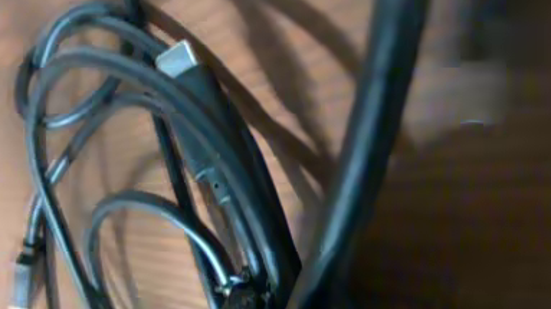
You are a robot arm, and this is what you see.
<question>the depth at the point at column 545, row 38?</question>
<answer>62 mm</answer>
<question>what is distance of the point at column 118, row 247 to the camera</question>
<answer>176 mm</answer>
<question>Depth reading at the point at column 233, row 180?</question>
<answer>93 mm</answer>
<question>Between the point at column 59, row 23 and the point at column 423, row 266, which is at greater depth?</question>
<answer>The point at column 59, row 23</answer>
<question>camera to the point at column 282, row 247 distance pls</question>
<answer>89 mm</answer>
